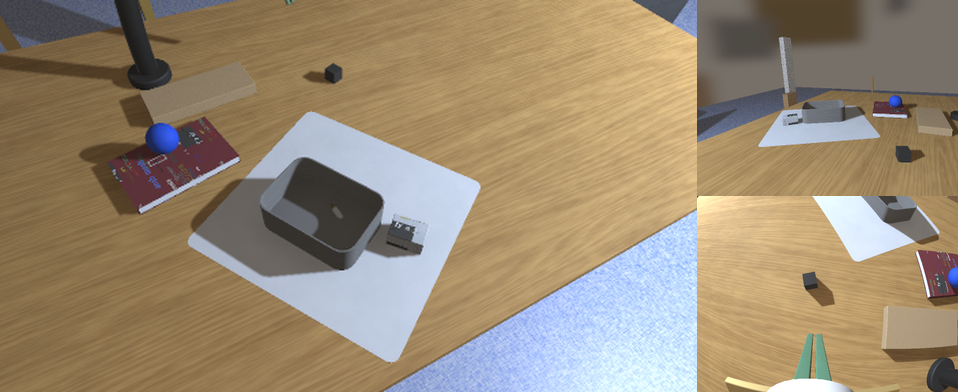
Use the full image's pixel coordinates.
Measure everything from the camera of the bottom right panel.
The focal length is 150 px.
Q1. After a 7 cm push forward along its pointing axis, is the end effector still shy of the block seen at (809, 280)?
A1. yes

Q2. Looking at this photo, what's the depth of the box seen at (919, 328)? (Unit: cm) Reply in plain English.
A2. The scene depth at the box seen at (919, 328) is 25.3 cm.

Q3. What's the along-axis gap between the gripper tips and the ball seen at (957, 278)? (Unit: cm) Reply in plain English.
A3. The approach-axis offset between the TCP and the ball seen at (957, 278) is 8.7 cm.

